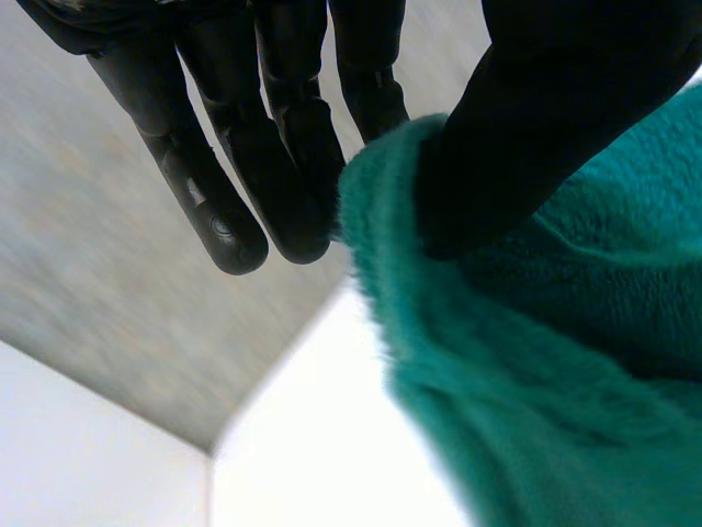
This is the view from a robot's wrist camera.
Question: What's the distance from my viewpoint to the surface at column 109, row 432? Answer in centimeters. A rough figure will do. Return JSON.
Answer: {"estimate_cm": 61}

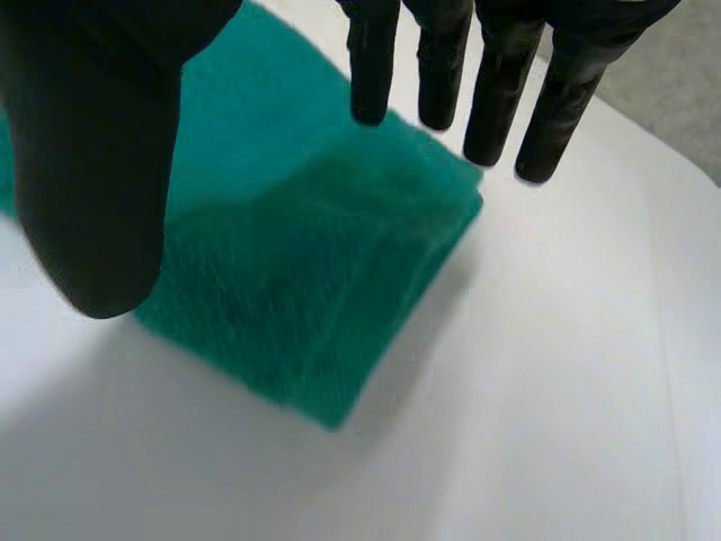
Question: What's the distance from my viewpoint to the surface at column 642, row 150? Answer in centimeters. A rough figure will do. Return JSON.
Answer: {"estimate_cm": 48}

